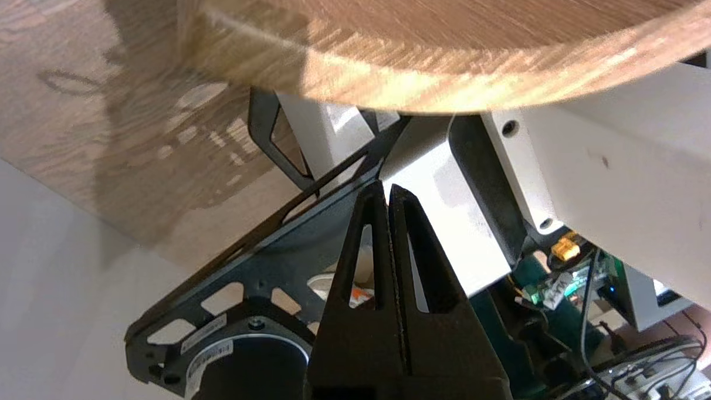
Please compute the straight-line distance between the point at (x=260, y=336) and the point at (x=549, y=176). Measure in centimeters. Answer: 22.9 centimetres
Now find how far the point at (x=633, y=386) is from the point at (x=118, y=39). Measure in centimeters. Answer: 106.5 centimetres
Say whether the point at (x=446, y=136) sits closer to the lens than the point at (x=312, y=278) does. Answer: Yes
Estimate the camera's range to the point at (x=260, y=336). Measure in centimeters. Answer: 26.9 centimetres
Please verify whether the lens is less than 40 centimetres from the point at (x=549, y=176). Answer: Yes
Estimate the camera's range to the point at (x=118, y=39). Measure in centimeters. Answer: 60.2 centimetres
